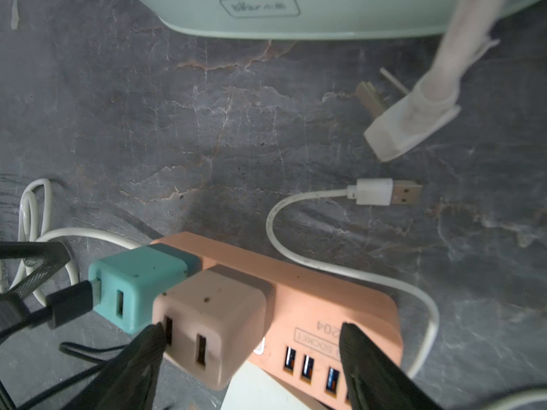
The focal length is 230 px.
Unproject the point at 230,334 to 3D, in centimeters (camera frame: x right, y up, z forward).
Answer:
(-1.6, -4.5, 8.4)

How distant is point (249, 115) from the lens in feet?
0.513

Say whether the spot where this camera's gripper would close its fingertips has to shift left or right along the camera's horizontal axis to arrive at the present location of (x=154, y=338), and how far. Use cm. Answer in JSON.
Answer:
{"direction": "left", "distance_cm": 3.6}

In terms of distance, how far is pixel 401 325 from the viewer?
0.130 metres

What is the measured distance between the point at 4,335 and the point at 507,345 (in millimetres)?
232

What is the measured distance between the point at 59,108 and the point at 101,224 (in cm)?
14.4

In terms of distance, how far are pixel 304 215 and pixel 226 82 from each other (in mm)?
103

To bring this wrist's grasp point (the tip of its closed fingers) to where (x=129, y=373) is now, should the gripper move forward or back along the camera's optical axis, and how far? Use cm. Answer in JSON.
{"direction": "back", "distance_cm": 3.0}

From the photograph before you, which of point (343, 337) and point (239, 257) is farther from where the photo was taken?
point (239, 257)

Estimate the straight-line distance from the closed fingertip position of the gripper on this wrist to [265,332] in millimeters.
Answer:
25

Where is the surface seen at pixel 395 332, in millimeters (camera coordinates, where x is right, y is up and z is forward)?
(53, -52, 106)

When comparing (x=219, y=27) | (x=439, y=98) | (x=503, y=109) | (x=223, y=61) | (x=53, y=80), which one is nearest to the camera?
(x=439, y=98)

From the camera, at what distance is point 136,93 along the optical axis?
0.198 meters

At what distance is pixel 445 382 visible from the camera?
124 mm

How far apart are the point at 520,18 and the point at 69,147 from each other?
36.6 cm

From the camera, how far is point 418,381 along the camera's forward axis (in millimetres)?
129

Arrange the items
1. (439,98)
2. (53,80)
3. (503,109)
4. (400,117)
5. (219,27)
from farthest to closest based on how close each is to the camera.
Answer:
1. (53,80)
2. (219,27)
3. (503,109)
4. (400,117)
5. (439,98)

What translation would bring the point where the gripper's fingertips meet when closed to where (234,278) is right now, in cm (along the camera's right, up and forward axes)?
(-1.3, 1.5, 2.4)

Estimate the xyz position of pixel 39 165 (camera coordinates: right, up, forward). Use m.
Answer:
(-0.308, 0.049, 0.275)

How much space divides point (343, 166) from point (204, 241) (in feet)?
0.340

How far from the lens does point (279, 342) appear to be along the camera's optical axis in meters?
0.123

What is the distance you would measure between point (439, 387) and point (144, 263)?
0.537 feet

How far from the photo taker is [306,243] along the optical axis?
0.147m

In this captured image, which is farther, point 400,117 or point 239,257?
point 239,257

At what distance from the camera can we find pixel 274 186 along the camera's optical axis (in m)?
0.152

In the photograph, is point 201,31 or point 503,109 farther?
point 201,31

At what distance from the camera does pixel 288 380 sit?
12.3cm
